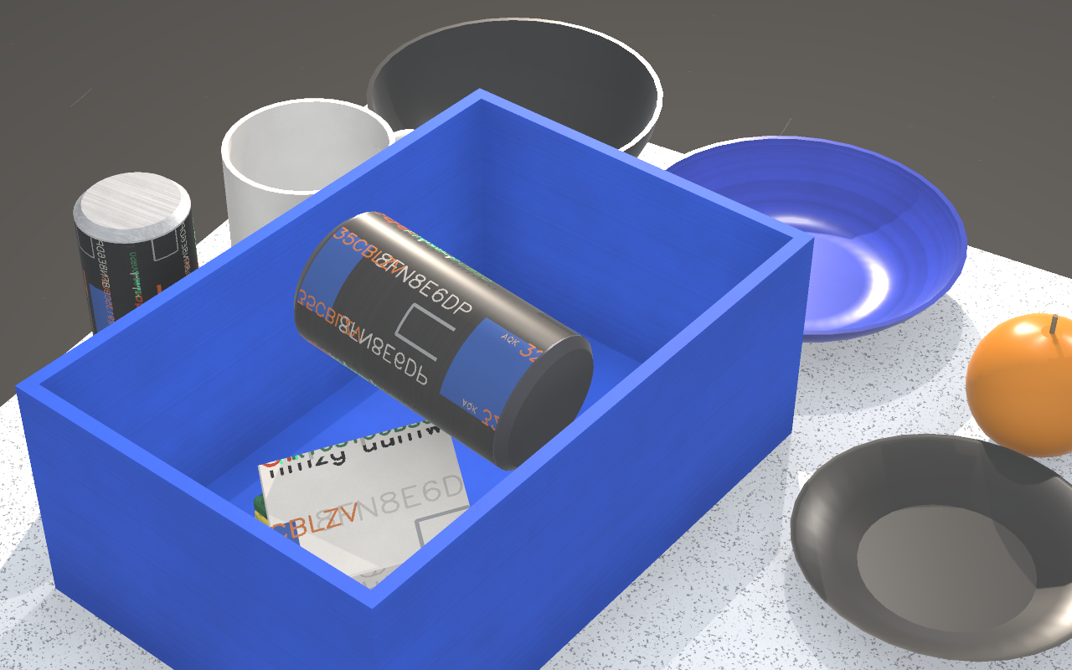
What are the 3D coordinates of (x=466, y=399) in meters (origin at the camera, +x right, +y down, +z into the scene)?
(-0.029, 0.027, 0.841)

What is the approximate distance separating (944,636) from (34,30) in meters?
2.039

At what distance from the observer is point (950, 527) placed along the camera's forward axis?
948mm

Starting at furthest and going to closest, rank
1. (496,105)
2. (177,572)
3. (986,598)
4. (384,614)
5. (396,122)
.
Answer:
(396,122) → (496,105) → (986,598) → (177,572) → (384,614)

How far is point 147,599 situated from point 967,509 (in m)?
0.381

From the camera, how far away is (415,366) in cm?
85.2

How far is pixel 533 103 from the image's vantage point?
1.210 metres

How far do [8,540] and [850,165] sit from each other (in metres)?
0.503

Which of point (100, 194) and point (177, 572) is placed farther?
point (100, 194)

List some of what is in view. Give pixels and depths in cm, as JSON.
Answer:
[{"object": "box", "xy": [367, 498], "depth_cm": 87.0}, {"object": "plate", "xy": [940, 546], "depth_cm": 93.8}]

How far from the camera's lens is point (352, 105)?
103.4 centimetres

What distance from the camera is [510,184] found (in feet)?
3.402

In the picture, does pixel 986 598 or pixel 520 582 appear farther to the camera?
pixel 986 598

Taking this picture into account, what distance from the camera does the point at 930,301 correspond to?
3.385 feet

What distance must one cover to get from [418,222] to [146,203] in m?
0.153

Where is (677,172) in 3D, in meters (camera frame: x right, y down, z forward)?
(0.078, -0.090, 1.127)

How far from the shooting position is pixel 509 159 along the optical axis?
3.372 feet

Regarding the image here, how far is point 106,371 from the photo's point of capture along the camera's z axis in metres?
0.875
